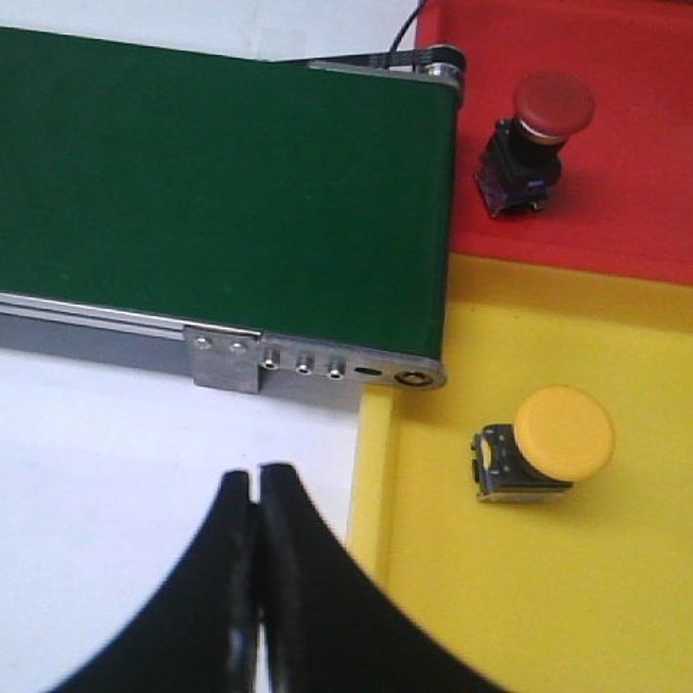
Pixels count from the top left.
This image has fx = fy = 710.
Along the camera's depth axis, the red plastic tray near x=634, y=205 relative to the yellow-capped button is farther.
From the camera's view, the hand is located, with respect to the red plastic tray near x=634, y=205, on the left.
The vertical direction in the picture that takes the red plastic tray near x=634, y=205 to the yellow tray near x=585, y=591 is down.
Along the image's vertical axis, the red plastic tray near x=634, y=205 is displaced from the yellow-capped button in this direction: up.
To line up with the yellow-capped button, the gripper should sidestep right.
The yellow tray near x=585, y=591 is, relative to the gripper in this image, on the right.
